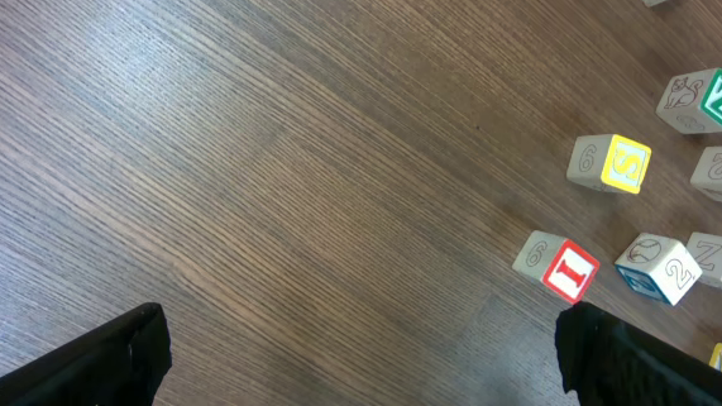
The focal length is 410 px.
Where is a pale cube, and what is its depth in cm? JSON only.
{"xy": [656, 267], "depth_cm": 25.2}
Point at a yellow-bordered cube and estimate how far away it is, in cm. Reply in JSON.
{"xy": [629, 153], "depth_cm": 24.2}
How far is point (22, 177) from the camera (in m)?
0.202
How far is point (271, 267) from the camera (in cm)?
23.0
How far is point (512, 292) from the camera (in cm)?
26.3
